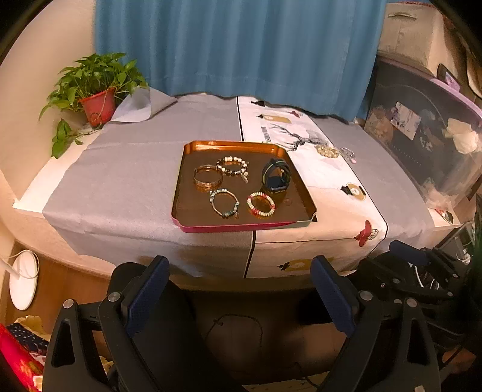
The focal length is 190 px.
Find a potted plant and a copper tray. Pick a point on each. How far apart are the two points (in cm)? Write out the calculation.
Potted plant: pixel (99, 93), depth: about 40.7 cm
Copper tray: pixel (193, 213), depth: about 31.1 cm
Offset in the image plane: about 55.7 cm
Depth offset = 40.7 - 31.1 = 9.6 cm
Straight-line distance = sqrt(offset in the image plane^2 + depth offset^2) = sqrt(55.7^2 + 9.6^2) = 56.5 cm
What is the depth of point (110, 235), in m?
0.289
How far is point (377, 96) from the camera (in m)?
0.600
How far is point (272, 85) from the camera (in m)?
0.638
